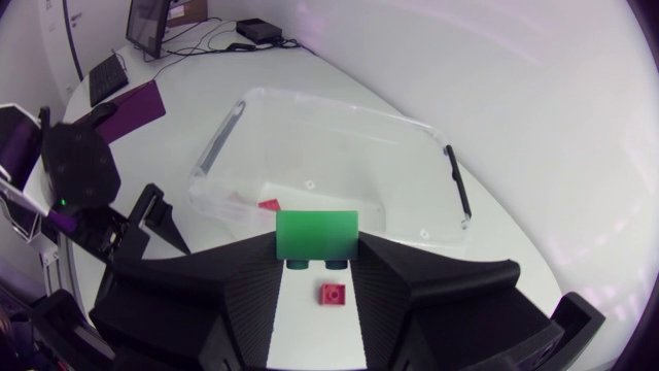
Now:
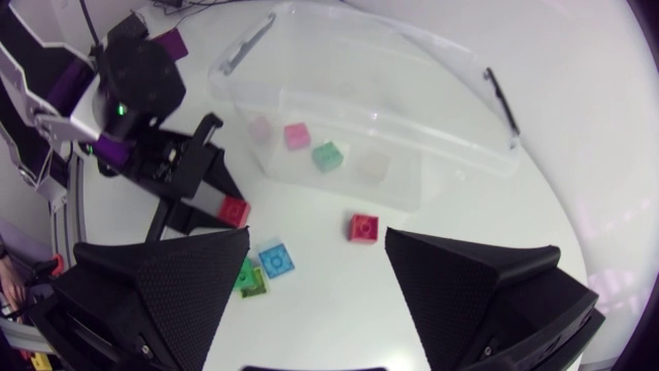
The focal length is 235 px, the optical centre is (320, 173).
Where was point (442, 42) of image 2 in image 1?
[405, 121]
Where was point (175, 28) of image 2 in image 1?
[153, 80]
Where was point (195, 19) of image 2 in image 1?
[173, 69]
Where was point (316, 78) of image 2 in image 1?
[287, 155]
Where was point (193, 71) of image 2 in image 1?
[169, 135]
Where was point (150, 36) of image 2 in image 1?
[130, 86]
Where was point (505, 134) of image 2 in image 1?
[459, 216]
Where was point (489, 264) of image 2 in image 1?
on the gripper
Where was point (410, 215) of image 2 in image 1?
hidden
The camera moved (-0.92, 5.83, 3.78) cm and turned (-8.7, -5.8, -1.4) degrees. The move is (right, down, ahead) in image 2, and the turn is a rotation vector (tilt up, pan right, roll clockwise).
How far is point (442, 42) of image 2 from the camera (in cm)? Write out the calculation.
In image 1: (405, 121)
Lens distortion: too large to triangulate
Depth ≈ 24.6 cm
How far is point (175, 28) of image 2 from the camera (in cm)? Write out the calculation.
In image 1: (153, 80)
Lens distortion: too large to triangulate
Depth ≈ 54.5 cm
